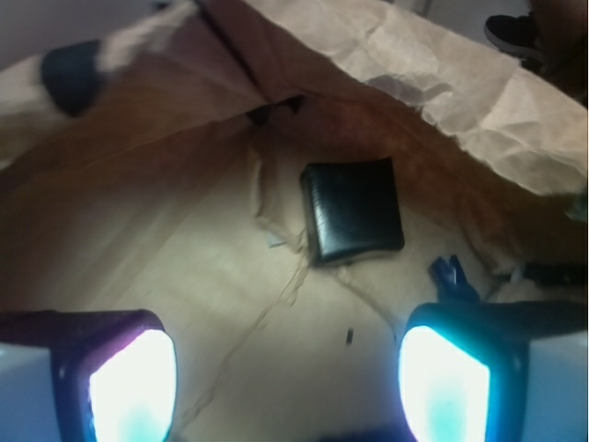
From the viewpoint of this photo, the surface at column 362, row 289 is 149 mm away.
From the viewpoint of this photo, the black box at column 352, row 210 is 136 mm away.
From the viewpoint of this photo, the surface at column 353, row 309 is 148 mm away.
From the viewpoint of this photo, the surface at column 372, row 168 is 142 mm away.
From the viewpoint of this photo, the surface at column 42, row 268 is 136 mm away.
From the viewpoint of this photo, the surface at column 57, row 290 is 140 mm away.
